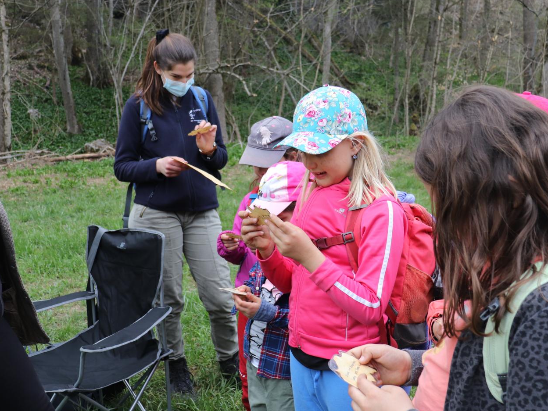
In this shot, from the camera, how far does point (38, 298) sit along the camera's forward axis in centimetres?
497

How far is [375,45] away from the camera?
2372 centimetres

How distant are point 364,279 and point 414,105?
21.5 metres

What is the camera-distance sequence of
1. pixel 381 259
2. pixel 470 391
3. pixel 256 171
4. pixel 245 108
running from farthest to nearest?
pixel 245 108
pixel 256 171
pixel 381 259
pixel 470 391

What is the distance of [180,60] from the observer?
11.0 feet

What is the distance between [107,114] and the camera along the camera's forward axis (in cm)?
1957

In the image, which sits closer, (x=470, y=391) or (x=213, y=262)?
(x=470, y=391)

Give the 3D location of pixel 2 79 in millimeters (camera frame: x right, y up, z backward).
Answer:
(-6325, 2941, -13480)

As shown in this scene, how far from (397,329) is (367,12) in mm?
22113

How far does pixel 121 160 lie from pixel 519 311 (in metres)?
2.87

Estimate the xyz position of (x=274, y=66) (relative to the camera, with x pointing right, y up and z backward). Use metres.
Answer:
(-0.01, 4.72, -20.06)

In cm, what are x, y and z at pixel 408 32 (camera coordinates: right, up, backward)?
(441, 567, -1967)

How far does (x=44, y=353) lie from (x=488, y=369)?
112 inches

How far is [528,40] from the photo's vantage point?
1775 cm

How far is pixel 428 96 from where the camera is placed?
66.6ft

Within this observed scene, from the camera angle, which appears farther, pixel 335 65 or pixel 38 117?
pixel 335 65

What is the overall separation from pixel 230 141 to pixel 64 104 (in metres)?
6.26

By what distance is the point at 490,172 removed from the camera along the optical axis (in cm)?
110

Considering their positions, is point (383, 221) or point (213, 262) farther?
point (213, 262)

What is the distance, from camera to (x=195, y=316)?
4.63m

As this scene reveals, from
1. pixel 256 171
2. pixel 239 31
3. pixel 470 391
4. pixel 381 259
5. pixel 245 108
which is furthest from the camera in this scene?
pixel 245 108

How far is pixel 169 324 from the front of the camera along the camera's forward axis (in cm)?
359

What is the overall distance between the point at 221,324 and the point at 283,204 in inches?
58.4
